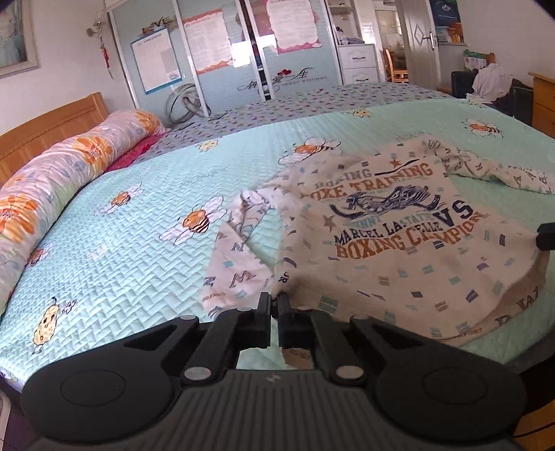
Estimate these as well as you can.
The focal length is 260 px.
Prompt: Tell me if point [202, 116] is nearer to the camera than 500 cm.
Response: Yes.

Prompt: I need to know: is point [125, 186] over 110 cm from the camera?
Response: No.

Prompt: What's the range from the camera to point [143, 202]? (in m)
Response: 0.627 m or so.

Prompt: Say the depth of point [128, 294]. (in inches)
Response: Approximately 13.5 in.

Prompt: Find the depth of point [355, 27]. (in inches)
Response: I'd say 84.5 in.

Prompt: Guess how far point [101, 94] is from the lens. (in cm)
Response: It's roughly 142.3 cm from the lens.

